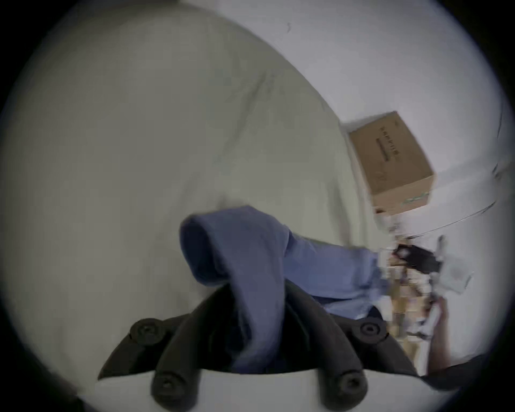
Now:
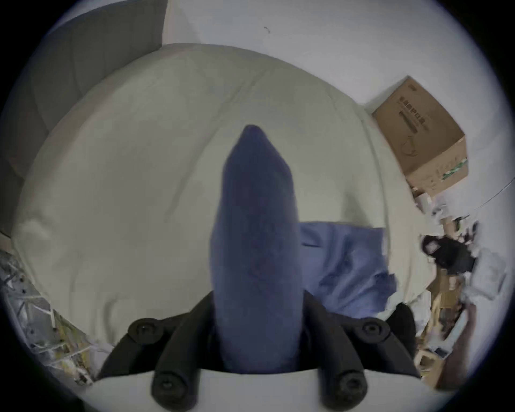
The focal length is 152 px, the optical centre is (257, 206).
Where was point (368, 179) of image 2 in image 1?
[351, 197]
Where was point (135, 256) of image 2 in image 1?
[155, 280]
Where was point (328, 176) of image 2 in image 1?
[329, 191]
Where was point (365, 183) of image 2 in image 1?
[349, 201]
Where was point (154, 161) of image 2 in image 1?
[176, 138]
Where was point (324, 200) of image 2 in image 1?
[328, 214]
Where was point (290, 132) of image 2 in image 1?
[304, 143]
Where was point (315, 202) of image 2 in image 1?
[323, 215]
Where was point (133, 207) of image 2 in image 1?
[146, 202]
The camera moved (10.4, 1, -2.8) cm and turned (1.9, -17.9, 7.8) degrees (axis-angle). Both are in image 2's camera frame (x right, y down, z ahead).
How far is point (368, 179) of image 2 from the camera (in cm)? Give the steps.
Match in image 1: (351, 197)
Lens distortion: too large to triangulate
Depth ≈ 35.1 cm
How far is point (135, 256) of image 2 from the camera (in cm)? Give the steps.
Match in image 1: (155, 280)
Lens distortion: too large to triangulate
Depth ≈ 13.5 cm
